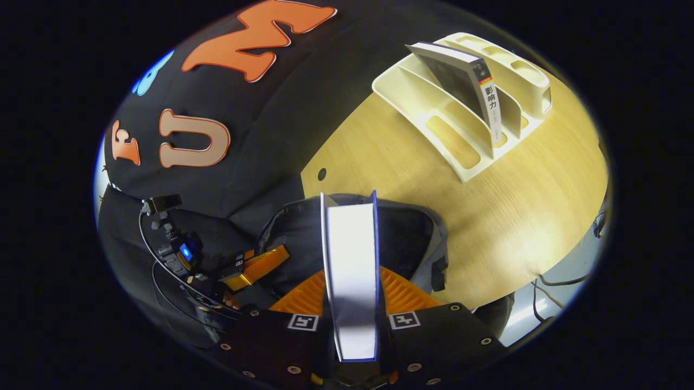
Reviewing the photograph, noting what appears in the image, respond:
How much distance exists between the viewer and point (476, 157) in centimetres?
28.4

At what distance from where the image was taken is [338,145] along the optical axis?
63.2 cm

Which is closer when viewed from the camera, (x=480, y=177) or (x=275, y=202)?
(x=480, y=177)

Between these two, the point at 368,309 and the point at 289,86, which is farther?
the point at 289,86

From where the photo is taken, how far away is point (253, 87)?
1.139 feet

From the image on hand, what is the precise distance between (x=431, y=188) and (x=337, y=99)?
18.37 inches

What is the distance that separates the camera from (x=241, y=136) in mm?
494

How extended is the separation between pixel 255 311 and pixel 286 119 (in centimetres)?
61.9

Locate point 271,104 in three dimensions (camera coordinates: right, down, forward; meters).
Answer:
(-0.246, -0.344, 0.438)

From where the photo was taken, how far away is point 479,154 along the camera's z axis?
27.8cm

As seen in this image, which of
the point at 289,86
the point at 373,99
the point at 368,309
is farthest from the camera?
the point at 373,99

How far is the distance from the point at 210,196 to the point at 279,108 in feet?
1.98

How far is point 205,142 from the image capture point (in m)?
0.43

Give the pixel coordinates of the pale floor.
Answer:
(520,317)

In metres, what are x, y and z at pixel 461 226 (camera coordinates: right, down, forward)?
(0.229, 0.061, 0.296)

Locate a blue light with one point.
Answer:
(186, 252)

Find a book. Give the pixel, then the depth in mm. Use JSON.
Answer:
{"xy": [349, 260], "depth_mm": 106}

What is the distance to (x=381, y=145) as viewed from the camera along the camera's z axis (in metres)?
0.47

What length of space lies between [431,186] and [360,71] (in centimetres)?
47.8

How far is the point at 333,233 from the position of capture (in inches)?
4.38
